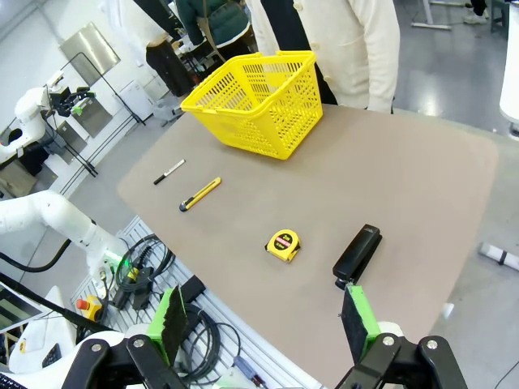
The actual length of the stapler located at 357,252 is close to 12.0 centimeters.
